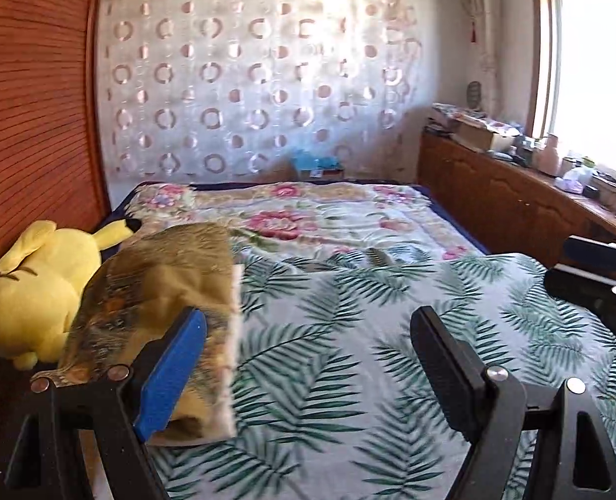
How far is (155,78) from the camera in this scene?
1.529 meters

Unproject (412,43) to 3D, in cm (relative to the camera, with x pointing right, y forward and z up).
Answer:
(73.3, 168.6, 142.8)

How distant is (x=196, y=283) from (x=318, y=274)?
0.166 metres

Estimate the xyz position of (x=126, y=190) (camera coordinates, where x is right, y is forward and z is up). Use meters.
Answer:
(-1.268, 1.842, 0.399)

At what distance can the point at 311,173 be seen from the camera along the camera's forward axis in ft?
6.130

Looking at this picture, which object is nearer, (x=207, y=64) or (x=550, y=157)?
(x=550, y=157)

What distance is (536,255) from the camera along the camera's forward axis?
1.225m

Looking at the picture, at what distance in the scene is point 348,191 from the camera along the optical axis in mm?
1408

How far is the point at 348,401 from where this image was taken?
24.8 centimetres

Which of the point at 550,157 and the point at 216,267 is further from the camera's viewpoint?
the point at 550,157

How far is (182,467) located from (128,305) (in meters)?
0.172

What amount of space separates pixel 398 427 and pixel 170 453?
190 millimetres

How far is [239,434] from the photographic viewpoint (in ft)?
0.698

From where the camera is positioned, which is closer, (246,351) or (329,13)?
(246,351)

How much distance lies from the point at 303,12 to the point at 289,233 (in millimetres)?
1514

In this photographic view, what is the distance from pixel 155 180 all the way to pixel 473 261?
77.55 inches

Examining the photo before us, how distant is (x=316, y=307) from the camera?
35.7cm

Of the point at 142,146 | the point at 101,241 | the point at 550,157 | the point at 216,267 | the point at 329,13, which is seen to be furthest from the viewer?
the point at 142,146

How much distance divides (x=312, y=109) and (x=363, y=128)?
1.242 feet

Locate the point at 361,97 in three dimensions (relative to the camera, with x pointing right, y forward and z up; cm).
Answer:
(35.9, 185.0, 102.0)

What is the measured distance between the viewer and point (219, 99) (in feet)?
5.563

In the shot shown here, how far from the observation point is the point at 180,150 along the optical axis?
5.905 feet

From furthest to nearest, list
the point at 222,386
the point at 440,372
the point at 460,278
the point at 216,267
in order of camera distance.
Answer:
the point at 460,278 > the point at 216,267 > the point at 222,386 > the point at 440,372
